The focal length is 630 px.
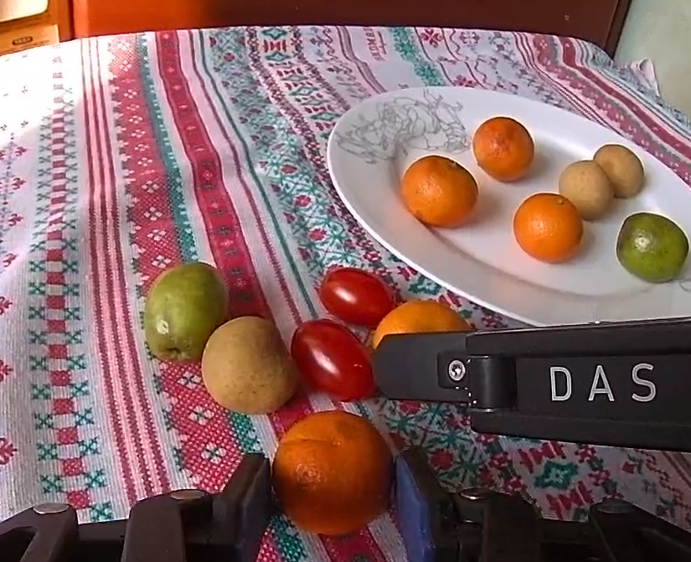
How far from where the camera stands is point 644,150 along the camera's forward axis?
336 millimetres

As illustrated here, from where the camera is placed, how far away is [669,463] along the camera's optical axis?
186mm

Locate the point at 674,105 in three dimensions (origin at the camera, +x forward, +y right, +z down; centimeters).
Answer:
(45.6, 27.3, -15.0)

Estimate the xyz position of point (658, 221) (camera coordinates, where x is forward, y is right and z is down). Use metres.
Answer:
(0.244, 0.134, -0.027)

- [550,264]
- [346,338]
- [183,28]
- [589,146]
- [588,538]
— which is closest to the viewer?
[588,538]

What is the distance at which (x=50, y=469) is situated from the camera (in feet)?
0.52

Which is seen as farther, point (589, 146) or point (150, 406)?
point (589, 146)

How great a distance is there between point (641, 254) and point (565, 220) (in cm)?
3.8

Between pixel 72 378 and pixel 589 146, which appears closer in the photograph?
pixel 72 378

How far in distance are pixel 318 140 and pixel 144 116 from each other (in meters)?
0.10

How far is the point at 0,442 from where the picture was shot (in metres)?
0.16

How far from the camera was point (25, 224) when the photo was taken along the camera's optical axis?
0.24 m

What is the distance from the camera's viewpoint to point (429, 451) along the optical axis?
0.601 ft

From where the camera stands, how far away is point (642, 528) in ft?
0.27

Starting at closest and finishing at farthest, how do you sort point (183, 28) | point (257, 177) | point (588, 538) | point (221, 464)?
1. point (588, 538)
2. point (221, 464)
3. point (257, 177)
4. point (183, 28)

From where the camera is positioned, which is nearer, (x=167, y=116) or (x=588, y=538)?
(x=588, y=538)

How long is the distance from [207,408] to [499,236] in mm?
146

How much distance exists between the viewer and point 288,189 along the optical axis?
0.27 meters

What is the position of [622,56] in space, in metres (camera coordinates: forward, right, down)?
(0.504, 0.251, -0.207)

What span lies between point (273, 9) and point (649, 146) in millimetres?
268

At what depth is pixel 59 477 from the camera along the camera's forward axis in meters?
0.16

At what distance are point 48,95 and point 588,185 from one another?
0.29 m

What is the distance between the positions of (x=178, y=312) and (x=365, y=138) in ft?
0.49
